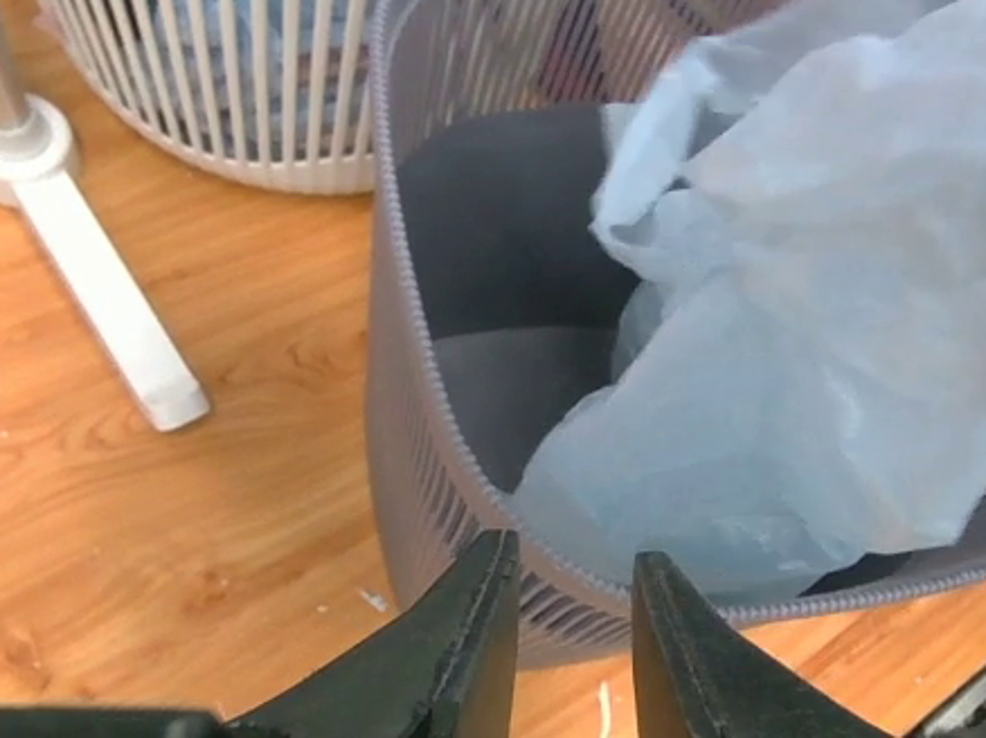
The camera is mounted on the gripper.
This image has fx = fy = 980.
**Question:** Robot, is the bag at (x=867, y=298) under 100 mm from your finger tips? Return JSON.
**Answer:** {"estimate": true}

